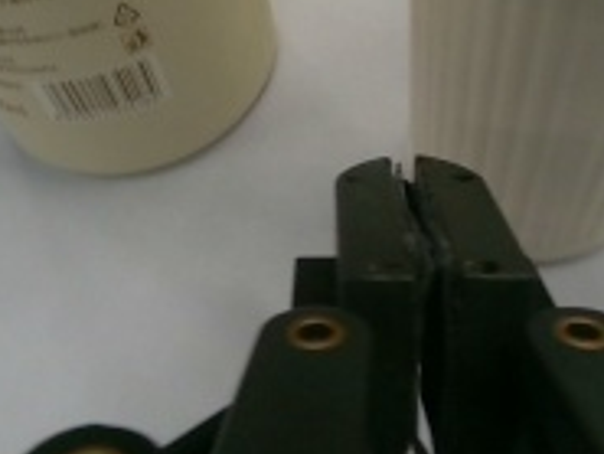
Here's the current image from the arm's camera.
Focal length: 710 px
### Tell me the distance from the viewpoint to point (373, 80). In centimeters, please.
About 18.9 cm

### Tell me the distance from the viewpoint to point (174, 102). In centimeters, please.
About 16.2 cm

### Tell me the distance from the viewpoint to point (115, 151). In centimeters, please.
About 17.1 cm

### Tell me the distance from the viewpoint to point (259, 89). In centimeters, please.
About 18.6 cm

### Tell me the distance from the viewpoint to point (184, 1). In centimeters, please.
About 14.5 cm

